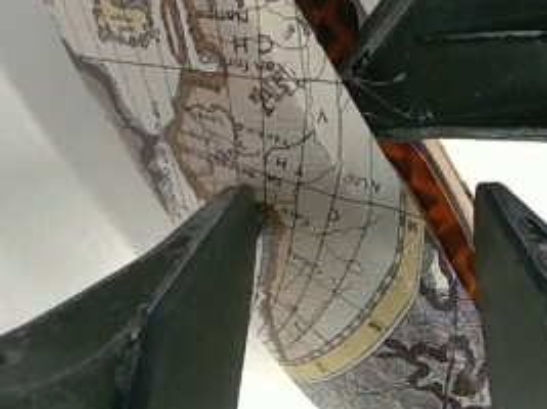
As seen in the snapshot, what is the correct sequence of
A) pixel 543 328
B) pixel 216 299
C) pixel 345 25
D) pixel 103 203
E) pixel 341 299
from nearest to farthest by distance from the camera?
1. pixel 543 328
2. pixel 216 299
3. pixel 341 299
4. pixel 345 25
5. pixel 103 203

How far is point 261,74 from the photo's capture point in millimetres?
132

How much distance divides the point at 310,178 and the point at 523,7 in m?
0.06

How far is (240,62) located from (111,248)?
86 millimetres

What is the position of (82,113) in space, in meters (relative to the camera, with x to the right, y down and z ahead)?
(-0.045, -0.022, 0.197)

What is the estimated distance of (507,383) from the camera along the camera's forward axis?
0.11m

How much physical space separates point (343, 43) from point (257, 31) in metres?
0.05

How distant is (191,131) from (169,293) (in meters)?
0.06

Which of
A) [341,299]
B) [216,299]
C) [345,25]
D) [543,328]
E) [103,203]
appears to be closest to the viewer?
[543,328]

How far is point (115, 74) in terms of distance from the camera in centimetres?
15.2

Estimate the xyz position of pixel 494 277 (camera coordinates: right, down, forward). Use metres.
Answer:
(0.033, 0.011, 0.119)

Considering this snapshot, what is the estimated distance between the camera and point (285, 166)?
0.14 meters

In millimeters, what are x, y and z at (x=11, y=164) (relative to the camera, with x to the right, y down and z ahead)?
(-60, -10, 192)

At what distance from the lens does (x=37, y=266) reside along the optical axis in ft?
0.65

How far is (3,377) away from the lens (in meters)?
0.07

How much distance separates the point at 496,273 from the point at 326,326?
1.79 inches

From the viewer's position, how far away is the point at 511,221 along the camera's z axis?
0.12 meters

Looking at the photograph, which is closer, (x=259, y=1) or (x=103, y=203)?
(x=259, y=1)

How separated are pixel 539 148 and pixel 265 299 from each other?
0.14m

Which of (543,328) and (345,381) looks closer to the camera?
(543,328)

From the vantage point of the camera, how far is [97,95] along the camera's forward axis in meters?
0.16

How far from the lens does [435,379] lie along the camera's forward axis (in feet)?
0.50

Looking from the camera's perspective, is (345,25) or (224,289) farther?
(345,25)
